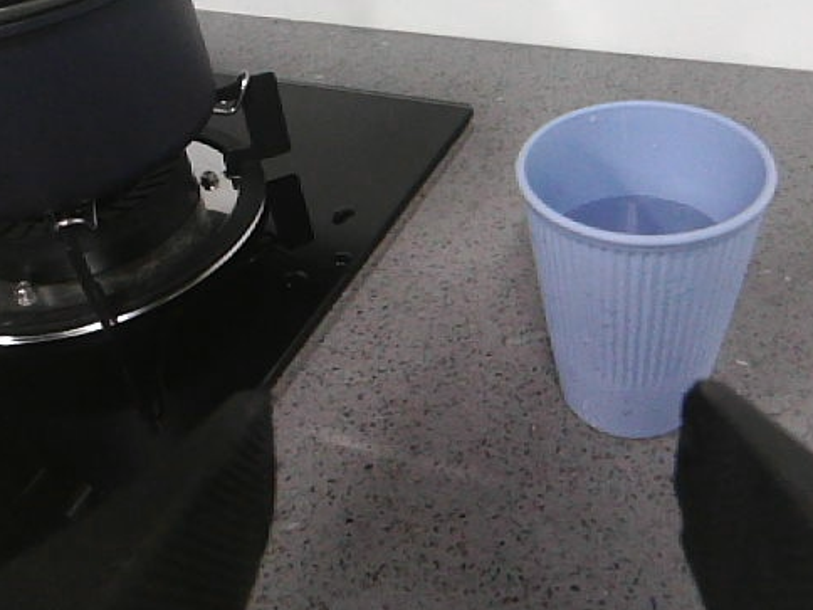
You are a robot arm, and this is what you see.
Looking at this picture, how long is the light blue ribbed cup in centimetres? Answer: About 11.9cm.
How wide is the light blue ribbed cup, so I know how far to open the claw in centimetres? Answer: About 7.5cm.
